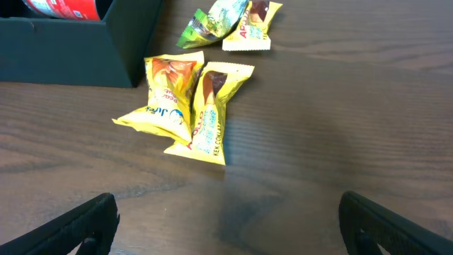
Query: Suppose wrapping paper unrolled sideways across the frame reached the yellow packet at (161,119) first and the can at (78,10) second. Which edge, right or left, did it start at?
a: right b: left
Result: a: right
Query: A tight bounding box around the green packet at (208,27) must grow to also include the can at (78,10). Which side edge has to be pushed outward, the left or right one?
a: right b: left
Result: b: left
